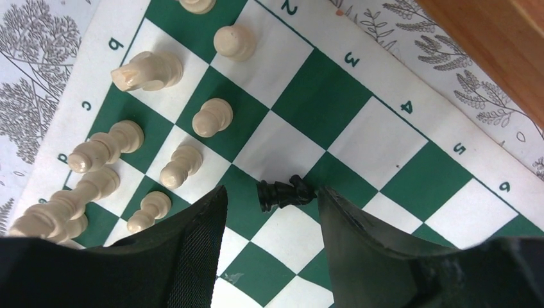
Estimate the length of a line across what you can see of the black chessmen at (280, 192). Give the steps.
Actual span ≈ 3.0 cm
Edges: (258, 197), (311, 187)
Apparent span = √((311 − 258)² + (197 − 187)²) = 54 px
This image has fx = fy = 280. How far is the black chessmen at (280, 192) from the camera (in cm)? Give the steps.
Distance from the camera = focal length × actual span / apparent span = 280 × 3.0 / 54 = 15.6 cm
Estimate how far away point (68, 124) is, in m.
0.152
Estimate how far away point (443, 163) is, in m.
0.147
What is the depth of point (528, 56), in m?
0.096
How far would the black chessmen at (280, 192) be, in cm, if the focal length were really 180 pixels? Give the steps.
Distance from the camera = focal length × actual span / apparent span = 180 × 3.0 / 54 = 10.0 cm
